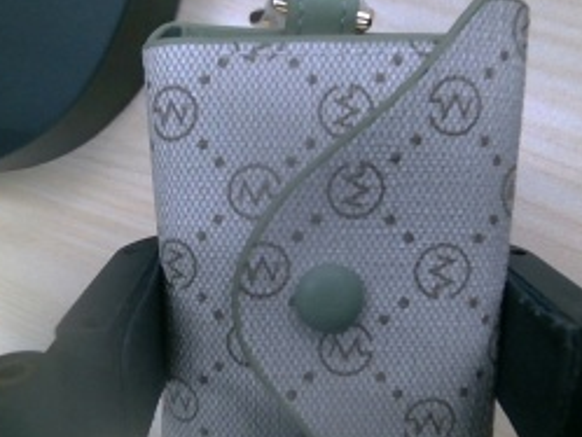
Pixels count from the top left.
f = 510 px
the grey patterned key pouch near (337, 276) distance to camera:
72 millimetres
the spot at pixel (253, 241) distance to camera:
73 millimetres
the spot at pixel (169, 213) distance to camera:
74 millimetres
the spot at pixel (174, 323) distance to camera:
79 millimetres
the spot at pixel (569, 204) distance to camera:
157 millimetres
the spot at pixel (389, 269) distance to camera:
73 millimetres
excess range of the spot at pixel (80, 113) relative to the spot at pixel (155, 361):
73 millimetres
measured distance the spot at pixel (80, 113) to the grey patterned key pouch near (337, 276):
112 millimetres
